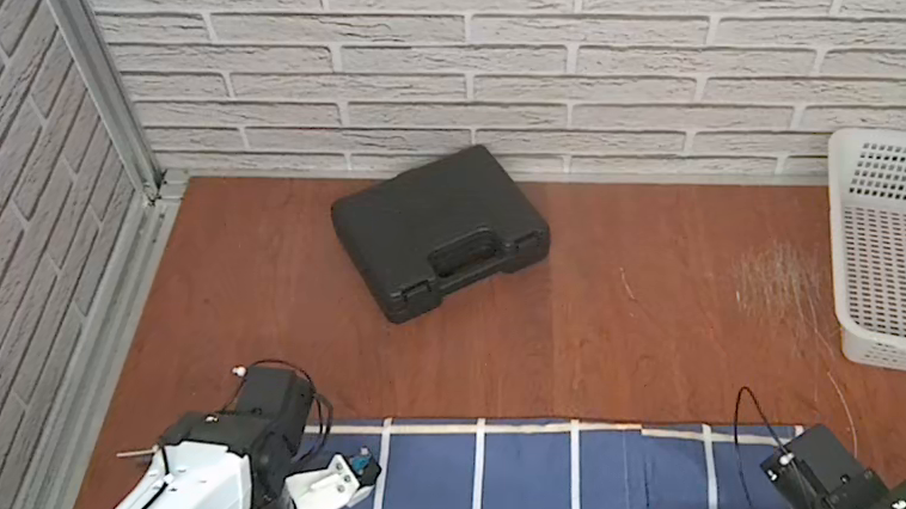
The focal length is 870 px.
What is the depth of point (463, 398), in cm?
101.5
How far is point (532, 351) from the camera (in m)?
1.058
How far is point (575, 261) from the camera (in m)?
1.143
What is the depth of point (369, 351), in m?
1.049
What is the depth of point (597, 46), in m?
1.102
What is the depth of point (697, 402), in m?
1.012
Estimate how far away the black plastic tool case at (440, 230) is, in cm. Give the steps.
Edges: (354, 268), (525, 191)
Physical span ≈ 24.8 cm
Span in pixels = √((525 - 354)² + (268 - 191)²) = 188 px
Distance from the camera = focal length · physical span / span in pixels = 870 · 24.8 / 188 = 114.8 cm
